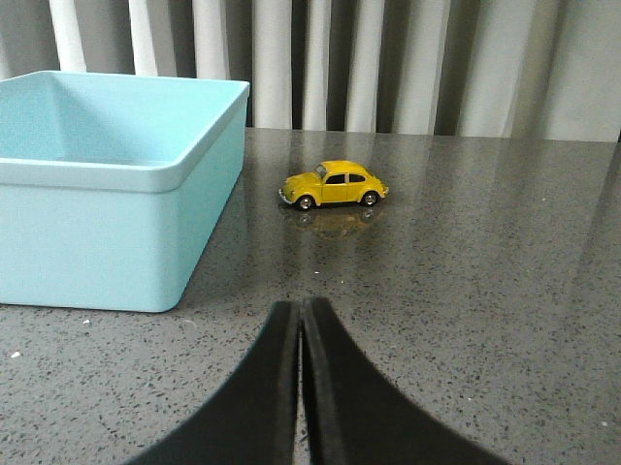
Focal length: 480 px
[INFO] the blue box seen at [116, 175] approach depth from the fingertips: 16 cm
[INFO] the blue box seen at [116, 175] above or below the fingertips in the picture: Above
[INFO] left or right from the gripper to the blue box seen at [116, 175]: Left
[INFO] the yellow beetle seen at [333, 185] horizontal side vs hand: Right
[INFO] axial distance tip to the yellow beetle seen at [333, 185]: 35 cm
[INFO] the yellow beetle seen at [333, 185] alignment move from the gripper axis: Right: 3 cm and down: 7 cm
